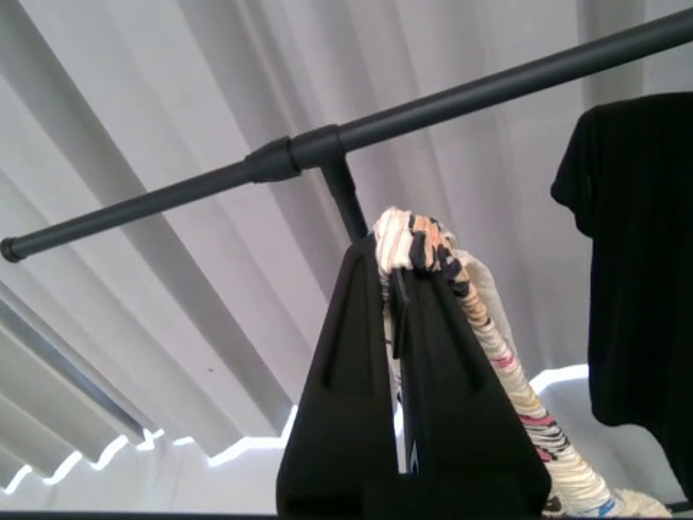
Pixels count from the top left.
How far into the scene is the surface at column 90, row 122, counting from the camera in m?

0.848

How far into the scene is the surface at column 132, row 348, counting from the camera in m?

1.202

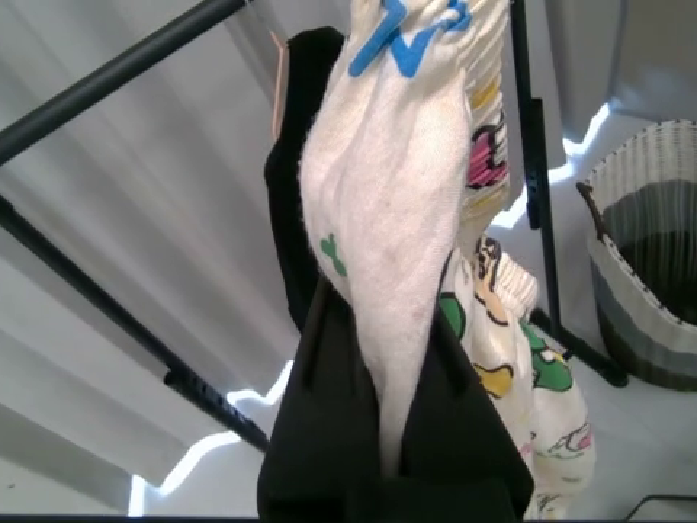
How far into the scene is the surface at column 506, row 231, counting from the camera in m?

1.535

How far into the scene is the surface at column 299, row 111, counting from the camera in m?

0.544

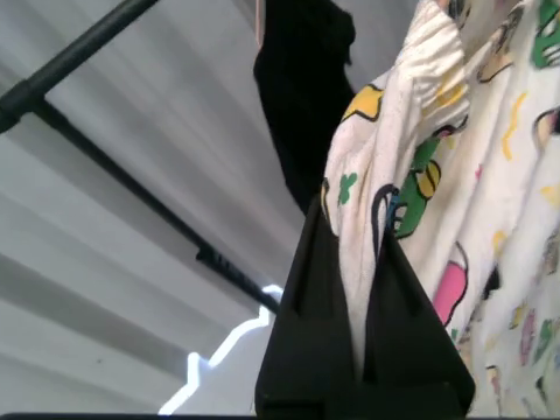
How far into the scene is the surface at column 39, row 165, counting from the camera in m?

0.943

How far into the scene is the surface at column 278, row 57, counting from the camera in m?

0.572

